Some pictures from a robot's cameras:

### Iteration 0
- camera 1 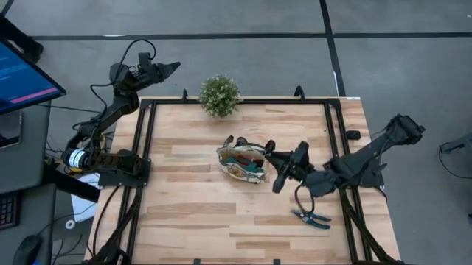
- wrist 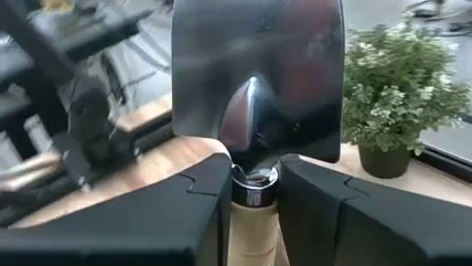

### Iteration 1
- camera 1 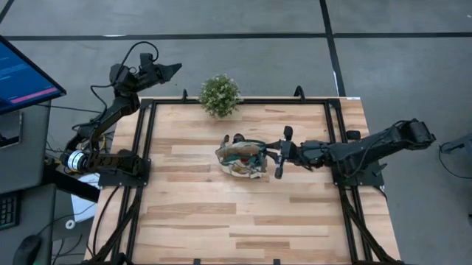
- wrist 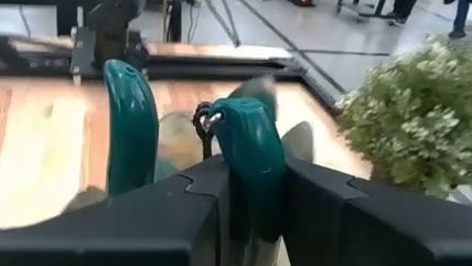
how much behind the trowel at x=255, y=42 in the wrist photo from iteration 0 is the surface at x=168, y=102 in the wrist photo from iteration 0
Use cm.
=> 75 cm
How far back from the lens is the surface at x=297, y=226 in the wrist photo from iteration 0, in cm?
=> 9 cm
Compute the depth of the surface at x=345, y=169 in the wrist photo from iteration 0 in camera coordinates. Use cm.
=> 57 cm
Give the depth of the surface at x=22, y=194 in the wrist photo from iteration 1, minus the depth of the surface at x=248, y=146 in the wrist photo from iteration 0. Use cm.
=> 26 cm
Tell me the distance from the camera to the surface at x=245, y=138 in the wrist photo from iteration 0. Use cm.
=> 11 cm
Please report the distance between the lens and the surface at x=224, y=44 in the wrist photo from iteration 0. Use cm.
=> 10 cm
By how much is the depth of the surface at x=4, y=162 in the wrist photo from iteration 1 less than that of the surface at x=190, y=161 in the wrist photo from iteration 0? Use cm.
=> 25 cm
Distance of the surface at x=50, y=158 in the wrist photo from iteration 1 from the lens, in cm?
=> 42 cm
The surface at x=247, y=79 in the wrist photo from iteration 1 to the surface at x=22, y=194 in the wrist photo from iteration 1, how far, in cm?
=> 44 cm
